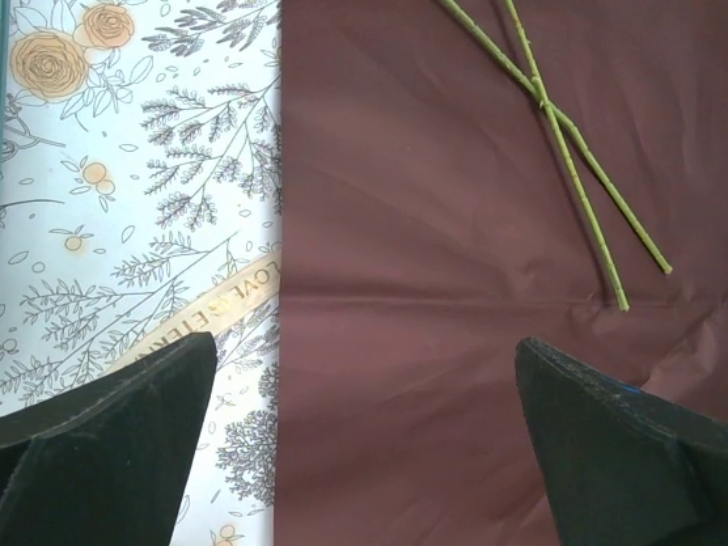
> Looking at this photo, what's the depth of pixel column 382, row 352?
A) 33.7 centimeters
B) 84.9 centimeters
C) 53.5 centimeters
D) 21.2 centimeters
A
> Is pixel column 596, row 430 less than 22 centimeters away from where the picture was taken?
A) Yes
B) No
A
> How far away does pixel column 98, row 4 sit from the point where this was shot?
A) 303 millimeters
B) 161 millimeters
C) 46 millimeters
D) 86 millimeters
A
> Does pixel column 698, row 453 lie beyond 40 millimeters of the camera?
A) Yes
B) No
A
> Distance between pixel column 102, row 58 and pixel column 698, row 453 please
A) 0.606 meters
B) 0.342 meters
B
